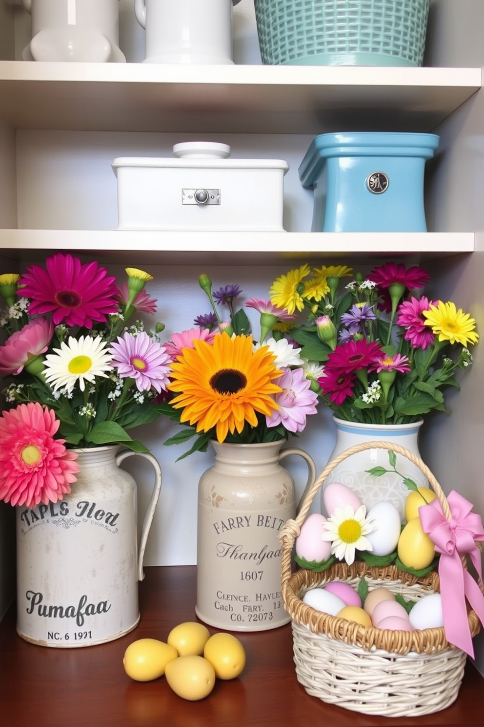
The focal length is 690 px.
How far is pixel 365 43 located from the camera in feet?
3.02

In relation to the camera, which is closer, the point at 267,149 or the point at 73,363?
the point at 73,363

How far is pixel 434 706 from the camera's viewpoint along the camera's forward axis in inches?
30.4

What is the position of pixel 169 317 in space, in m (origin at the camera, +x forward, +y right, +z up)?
(1.20, -0.13, 0.08)

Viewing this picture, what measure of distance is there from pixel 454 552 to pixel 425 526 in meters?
0.04

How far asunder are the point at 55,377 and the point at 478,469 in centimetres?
57

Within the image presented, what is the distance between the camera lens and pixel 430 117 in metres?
1.05

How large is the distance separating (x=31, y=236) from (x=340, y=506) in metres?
0.53

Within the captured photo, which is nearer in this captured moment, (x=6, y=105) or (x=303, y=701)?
(x=303, y=701)

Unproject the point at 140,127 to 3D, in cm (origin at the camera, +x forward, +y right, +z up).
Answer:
(113, -17, 39)

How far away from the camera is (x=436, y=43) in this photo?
1.07 metres

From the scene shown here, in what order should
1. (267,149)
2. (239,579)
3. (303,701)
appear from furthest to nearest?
(267,149) → (239,579) → (303,701)

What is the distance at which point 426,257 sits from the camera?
1.12 meters

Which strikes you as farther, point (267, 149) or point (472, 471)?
point (267, 149)

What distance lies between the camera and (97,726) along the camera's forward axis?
75 cm

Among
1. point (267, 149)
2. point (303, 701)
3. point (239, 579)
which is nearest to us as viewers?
point (303, 701)

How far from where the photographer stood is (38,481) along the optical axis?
85 cm

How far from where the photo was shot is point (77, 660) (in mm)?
891

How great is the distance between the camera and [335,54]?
0.92 metres

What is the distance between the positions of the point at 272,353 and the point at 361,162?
0.99ft

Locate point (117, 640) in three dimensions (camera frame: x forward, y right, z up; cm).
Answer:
(94, -17, -38)

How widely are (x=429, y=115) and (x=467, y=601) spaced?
2.28ft

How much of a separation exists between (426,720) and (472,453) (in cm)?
34
